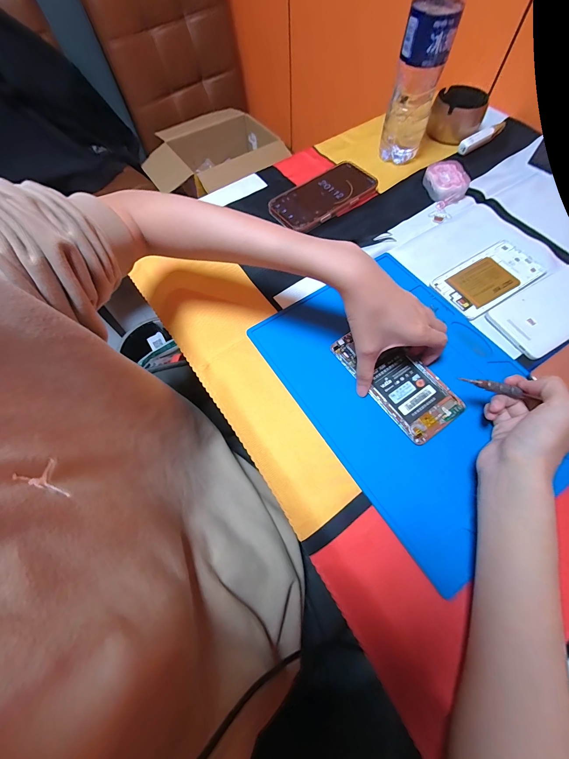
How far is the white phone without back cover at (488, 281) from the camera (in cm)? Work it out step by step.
Edges: (450, 303), (526, 254)
Real size parallel to the image plane ≈ 11.6 cm
Apparent size = sqrt((526 - 450)^2 + (303 - 254)^2) = 90 px
Focal length ≈ 300 px
Distance from the camera = focal length * real size / apparent size = 300 * 11.6 / 90 = 38.7 cm
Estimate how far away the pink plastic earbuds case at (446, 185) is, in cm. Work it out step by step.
Edges: (422, 182), (470, 182)
Real size parallel to the image plane ≈ 7.4 cm
Apparent size = 470 - 422 = 48 px
Distance from the camera = focal length * real size / apparent size = 300 * 7.4 / 48 = 46.2 cm
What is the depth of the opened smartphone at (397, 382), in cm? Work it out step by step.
Edges: (347, 333), (439, 432)
Real size parallel to the image plane ≈ 14.8 cm
Apparent size = sqrt((439 - 347)^2 + (432 - 333)^2) = 135 px
Distance from the camera = focal length * real size / apparent size = 300 * 14.8 / 135 = 32.9 cm
